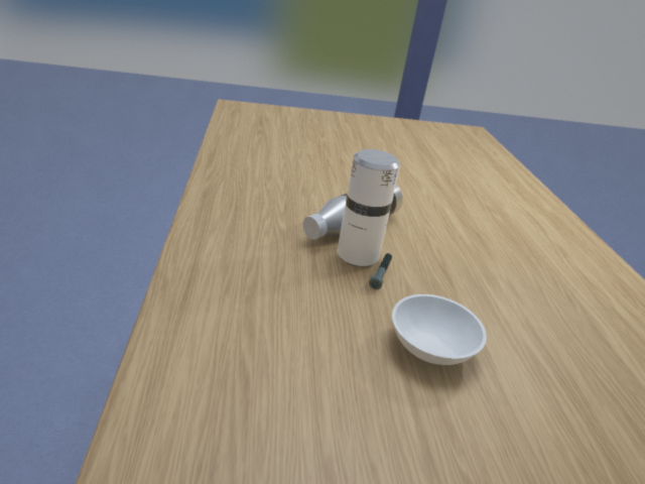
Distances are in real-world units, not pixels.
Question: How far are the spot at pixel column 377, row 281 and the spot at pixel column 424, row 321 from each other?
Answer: 7.1 centimetres

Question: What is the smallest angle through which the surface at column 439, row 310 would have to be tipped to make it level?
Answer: 60 degrees

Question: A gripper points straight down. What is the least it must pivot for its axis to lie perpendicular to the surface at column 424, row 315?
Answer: 49 degrees

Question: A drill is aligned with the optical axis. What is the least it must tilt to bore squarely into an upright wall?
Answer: 31 degrees

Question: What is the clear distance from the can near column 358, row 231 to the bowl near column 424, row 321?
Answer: 9.1 centimetres

